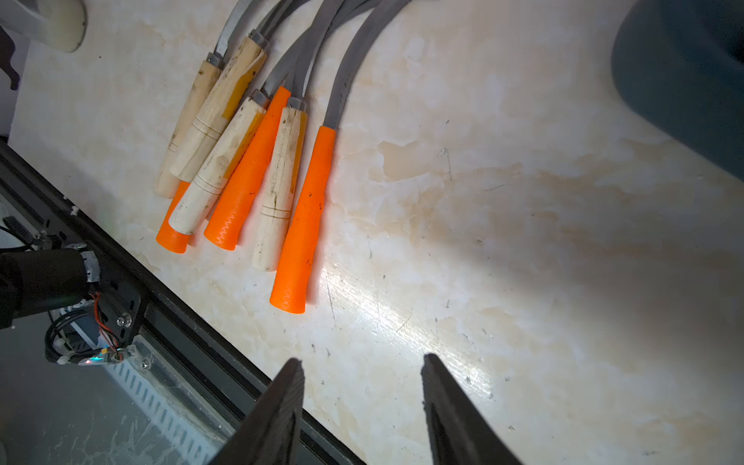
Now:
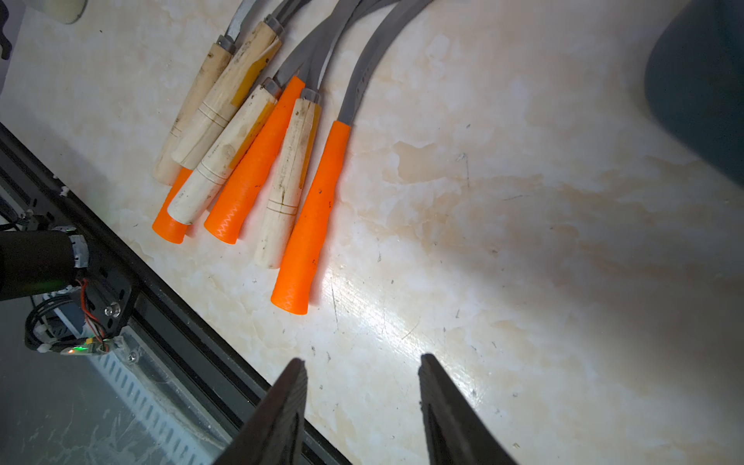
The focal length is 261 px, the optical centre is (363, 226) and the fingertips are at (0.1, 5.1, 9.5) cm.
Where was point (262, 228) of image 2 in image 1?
[258, 233]
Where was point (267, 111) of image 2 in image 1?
[257, 122]
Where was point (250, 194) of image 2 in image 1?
[245, 201]
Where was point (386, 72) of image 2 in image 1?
[366, 76]
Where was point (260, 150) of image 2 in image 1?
[252, 159]
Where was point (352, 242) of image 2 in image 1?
[344, 241]
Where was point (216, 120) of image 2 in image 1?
[209, 133]
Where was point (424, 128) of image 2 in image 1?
[405, 127]
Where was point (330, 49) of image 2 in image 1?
[313, 58]
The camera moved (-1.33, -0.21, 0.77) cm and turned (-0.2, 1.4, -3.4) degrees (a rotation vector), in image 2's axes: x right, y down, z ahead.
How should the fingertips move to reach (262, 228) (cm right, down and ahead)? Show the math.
Same point in image 1: (258, 233)
Lens distortion: small
With the camera's turn undone = (258, 233) rotated by (0.2, -1.4, 3.4) degrees = (250, 226)
Disparity in x = 250 - 262 = -12 px
Pixels from centre = 250 - 363 = -113 px
Depth = (focal length * move right - pixels from centre * move ahead) / disparity = (261 * (-1.33) - (-113) * 0.77) / (-12) = (-347.13 - (-87.01)) / (-12) = -260.12 / (-12) = 21.7 cm
Right of the camera = (x - centre x) * depth / focal length = (262 - 363) * 21.7 / 261 = -8.4 cm
Down from the camera = (y - centre y) * depth / focal length = (228 - 226) * 21.7 / 261 = 0.2 cm
Offset = (right, down, depth) - fingertips = (-8.4, 0.2, 21.7) - (0.1, 5.1, 9.5) = (-8.5, -4.9, 12.2) cm
Would closing now pinch that exact spot? no
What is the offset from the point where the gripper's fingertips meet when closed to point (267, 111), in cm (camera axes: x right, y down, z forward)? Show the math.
Same point in image 1: (257, 122)
Lens distortion: small, but non-square pixels can throw off triangulation
Depth ≈ 21.8 cm
Right of the camera ≈ -8.1 cm
Down from the camera ≈ -8.9 cm
Offset = (right, down, depth) - fingertips = (-8.1, -8.9, 21.8) - (0.1, 5.1, 9.5) = (-8.2, -14.0, 12.3) cm
Would closing now pinch that exact spot? no
